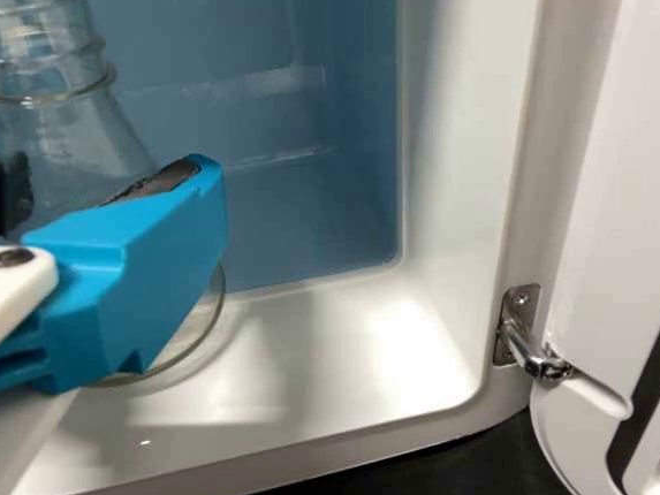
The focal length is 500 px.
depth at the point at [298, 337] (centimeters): 22.1
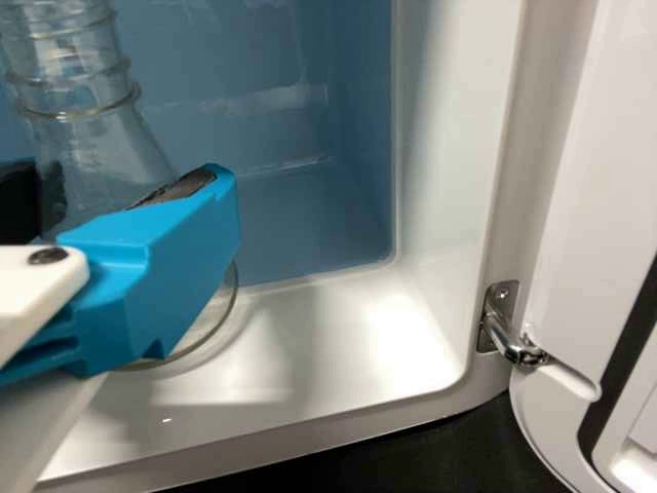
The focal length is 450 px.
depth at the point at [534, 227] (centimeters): 13.8
